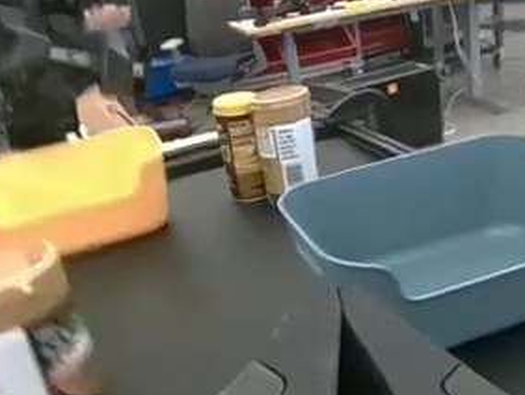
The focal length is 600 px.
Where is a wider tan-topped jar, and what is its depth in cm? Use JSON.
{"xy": [10, 300], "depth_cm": 29.0}
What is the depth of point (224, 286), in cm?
48.4
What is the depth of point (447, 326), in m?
0.346
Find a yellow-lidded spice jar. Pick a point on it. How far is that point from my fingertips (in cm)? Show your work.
Where the fingertips would meet: at (341, 307), depth ≈ 10.9 cm
Yellow-lidded spice jar: at (233, 105), depth ≈ 61.3 cm
Ahead = object depth - fingertip depth = 61.3 - 10.9 = 50.4 cm
Right of the fingertips ≈ -6.1 cm
Down from the fingertips ≈ -11.9 cm
Total distance = √(ahead² + right² + down²) = √(50.4² + (-6.1)² + (-11.9)²) = 52.1 cm
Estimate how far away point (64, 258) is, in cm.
58.8
